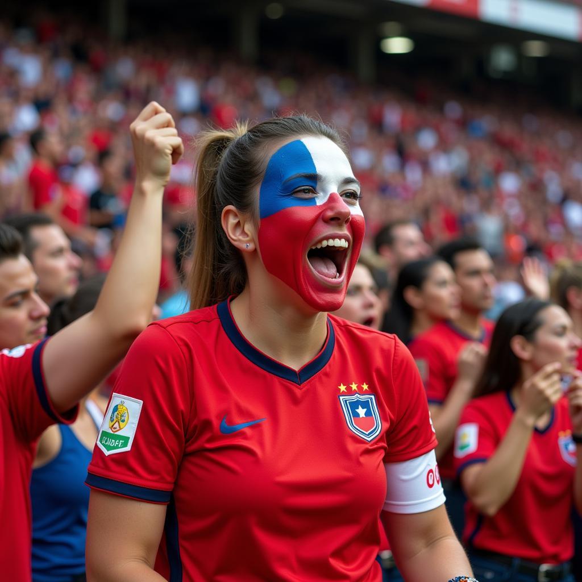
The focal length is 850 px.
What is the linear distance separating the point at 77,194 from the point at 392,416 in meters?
7.05

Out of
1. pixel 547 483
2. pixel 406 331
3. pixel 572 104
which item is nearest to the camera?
pixel 547 483

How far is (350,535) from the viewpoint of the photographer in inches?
73.6

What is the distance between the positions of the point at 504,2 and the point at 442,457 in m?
20.3

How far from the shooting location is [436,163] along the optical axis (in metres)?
19.4

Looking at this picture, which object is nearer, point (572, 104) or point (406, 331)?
point (406, 331)

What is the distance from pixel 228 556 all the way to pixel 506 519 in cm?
188

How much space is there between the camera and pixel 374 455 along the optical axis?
76.5 inches

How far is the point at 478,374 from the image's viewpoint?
3.83 meters

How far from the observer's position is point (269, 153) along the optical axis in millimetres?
2047

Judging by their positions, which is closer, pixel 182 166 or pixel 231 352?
pixel 231 352

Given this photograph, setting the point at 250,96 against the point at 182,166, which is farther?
the point at 250,96

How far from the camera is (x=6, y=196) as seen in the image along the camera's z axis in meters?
7.95

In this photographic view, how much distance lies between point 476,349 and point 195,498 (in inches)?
92.7

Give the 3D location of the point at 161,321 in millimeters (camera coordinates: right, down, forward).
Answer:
(-294, 69, 1916)

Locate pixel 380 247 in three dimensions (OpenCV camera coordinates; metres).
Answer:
(0.67, -0.32, 6.33)

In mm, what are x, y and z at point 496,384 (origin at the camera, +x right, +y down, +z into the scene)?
(877, 399, 3617)

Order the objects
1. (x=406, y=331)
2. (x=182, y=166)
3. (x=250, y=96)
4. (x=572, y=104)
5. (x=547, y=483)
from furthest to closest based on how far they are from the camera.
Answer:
(x=572, y=104)
(x=250, y=96)
(x=182, y=166)
(x=406, y=331)
(x=547, y=483)

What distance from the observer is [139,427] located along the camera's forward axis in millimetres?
1800

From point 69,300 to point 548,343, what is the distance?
199cm

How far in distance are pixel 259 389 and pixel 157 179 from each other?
64 centimetres

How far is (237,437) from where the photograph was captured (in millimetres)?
1812

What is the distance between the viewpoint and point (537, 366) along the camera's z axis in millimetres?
3590
